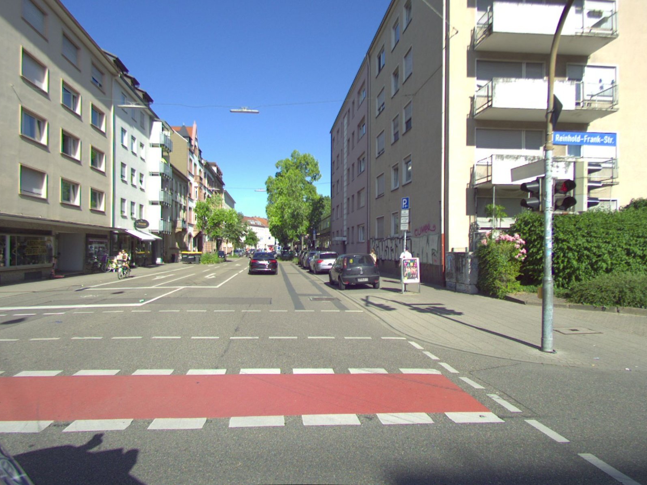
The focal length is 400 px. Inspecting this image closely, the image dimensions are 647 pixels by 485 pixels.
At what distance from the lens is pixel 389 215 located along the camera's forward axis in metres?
24.8

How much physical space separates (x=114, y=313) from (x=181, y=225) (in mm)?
40423

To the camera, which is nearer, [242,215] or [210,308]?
[210,308]

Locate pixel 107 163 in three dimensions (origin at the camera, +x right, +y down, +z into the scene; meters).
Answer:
(-15.83, -5.62, 28.90)

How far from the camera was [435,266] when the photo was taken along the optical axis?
18.0 m

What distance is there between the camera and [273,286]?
693 inches

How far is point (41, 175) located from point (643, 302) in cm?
2550

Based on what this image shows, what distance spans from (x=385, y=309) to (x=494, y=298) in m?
4.01

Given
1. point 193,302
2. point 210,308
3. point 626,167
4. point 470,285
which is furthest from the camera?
point 626,167

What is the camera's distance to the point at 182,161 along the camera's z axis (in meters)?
55.0

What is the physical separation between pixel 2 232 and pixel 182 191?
118ft

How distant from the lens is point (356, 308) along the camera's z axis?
37.7 feet

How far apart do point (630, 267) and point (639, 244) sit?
0.72m

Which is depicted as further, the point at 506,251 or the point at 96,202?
the point at 96,202

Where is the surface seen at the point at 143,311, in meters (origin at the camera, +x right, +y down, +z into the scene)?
(-4.52, 1.69, 9.98)

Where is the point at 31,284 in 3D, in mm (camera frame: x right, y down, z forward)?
(-13528, 1903, 18117)

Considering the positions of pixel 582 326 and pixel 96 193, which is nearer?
pixel 582 326

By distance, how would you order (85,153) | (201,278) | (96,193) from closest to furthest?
(201,278), (85,153), (96,193)

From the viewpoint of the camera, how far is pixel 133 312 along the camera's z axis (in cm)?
986

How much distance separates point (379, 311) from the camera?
10855 millimetres

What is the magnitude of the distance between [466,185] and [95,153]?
24507mm

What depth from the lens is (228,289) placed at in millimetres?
16107

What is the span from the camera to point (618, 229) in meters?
12.4
